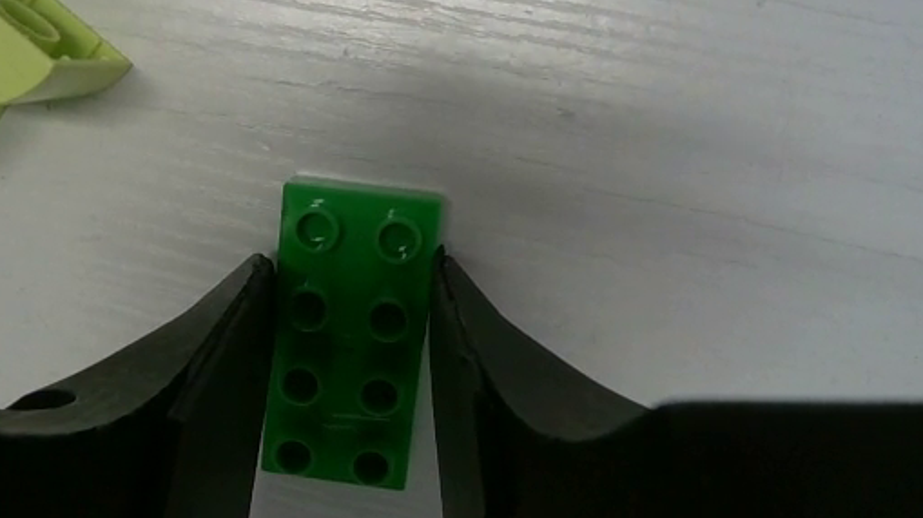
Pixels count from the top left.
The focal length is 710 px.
Where along the depth axis is the dark green lego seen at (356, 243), counting from the camera?
Roughly 0.14 m.
